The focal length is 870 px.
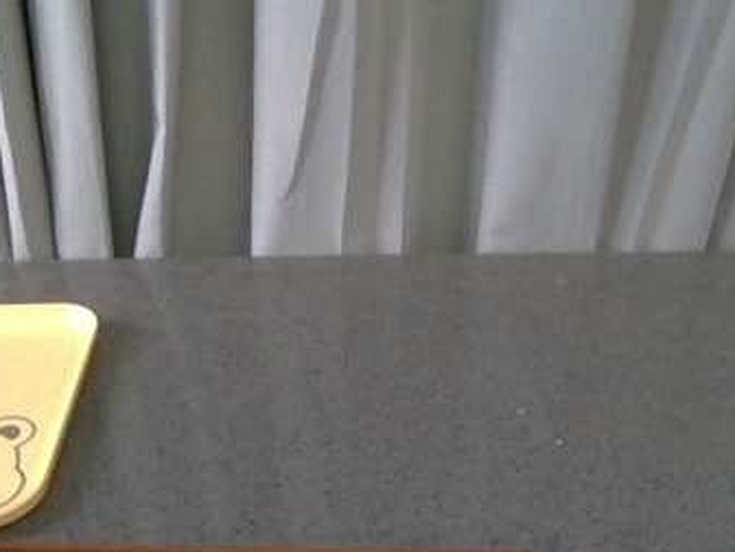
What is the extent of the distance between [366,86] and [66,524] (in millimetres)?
373

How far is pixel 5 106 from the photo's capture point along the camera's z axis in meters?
0.633

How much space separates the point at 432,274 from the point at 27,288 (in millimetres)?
316

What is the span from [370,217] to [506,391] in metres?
0.213

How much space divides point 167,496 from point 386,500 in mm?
118

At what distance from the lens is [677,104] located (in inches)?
25.91

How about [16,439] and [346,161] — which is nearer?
[16,439]

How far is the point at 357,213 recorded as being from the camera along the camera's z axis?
702mm

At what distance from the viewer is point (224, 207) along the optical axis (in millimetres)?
711

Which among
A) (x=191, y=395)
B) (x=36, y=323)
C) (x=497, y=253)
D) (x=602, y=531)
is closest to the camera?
(x=602, y=531)

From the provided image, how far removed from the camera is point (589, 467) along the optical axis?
490 mm

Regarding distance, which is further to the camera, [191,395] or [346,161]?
[346,161]

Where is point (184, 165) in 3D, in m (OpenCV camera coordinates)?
(-0.143, -0.086, 0.687)

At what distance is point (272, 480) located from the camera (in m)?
0.469

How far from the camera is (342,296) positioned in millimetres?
662

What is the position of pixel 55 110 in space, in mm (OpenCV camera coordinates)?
(-230, -122, 642)

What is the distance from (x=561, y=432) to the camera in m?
0.519

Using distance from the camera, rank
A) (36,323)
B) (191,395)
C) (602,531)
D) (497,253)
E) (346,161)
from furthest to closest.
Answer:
(497,253) → (346,161) → (36,323) → (191,395) → (602,531)

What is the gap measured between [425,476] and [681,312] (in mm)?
276

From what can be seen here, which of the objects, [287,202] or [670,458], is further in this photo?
[287,202]

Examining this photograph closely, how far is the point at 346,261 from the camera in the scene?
0.716 meters

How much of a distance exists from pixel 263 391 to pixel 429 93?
0.869 ft

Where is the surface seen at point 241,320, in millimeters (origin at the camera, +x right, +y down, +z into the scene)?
(-91, 33, 623)
